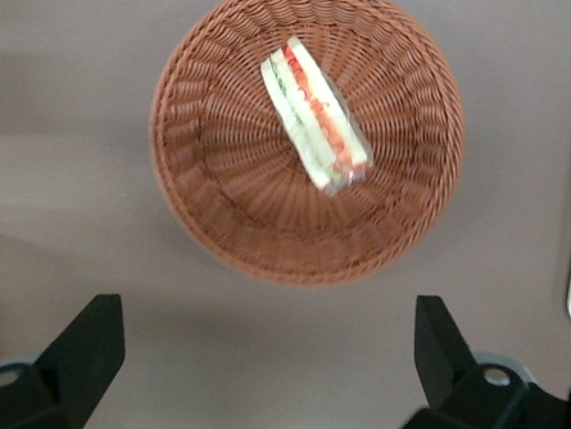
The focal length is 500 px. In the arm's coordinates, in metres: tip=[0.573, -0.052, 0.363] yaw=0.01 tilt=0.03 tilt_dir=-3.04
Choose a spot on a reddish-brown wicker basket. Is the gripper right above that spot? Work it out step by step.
Reddish-brown wicker basket: pixel (236, 186)
Where the gripper would land: (301, 156)
Error right in the image ≈ -0.073 m
Error up in the image ≈ -0.052 m
Image right, in the arm's axes = (cos(yaw), sin(yaw)) = (cos(0.01), sin(0.01)) = (1.000, 0.010)
Image up, in the arm's axes = (-sin(yaw), cos(yaw)) = (-0.010, 1.000)
Move = error right × image right + error up × image up = -0.073 × (1.000, 0.010) + (-0.052) × (-0.010, 1.000) = (-0.072, -0.053) m
Goal = tip + move = (0.573, -0.052) + (-0.072, -0.053) = (0.501, -0.105) m
Distance to move = √((-0.072)² + (-0.053)²) = 0.089 m
Lined up (within 0.02 m)? 0.089 ≥ 0.02, so no
